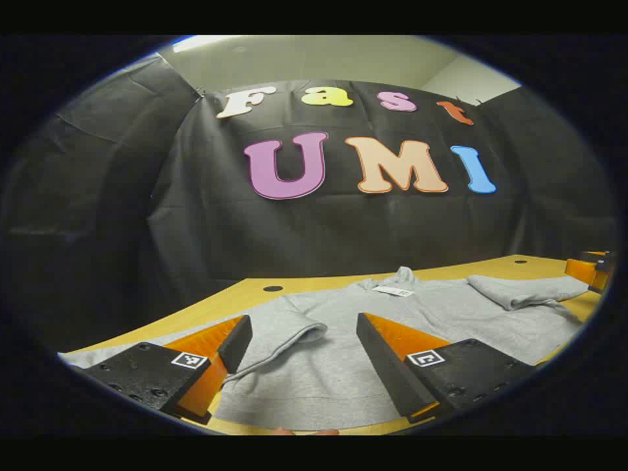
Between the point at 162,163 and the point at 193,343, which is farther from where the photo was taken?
the point at 162,163

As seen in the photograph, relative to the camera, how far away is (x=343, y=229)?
67.7 centimetres

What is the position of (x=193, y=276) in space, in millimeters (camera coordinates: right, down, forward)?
(-429, 165, 647)

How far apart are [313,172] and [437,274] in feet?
1.824

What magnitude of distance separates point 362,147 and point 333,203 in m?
0.274

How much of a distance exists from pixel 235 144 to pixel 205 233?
1.341 feet

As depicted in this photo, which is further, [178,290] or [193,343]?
[178,290]

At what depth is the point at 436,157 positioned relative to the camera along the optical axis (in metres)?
0.682

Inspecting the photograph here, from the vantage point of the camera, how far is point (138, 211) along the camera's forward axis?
53.6cm

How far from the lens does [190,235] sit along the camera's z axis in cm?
66.0

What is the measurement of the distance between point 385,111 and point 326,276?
0.823m

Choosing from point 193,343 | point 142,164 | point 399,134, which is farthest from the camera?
point 399,134

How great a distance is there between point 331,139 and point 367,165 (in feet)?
0.582

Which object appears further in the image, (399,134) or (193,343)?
(399,134)

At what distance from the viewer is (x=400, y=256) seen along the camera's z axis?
26.35 inches

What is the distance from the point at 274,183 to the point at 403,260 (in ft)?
1.748

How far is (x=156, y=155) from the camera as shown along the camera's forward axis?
0.598 meters

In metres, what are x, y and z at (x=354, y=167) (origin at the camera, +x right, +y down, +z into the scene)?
(0.144, -0.271, 0.686)

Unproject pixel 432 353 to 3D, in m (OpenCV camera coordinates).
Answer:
(0.052, 0.057, 0.066)

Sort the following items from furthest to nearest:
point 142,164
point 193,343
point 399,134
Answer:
1. point 399,134
2. point 142,164
3. point 193,343

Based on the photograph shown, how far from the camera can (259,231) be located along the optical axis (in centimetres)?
68.6

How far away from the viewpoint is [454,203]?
652 millimetres

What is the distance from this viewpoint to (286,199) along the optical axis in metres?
0.687
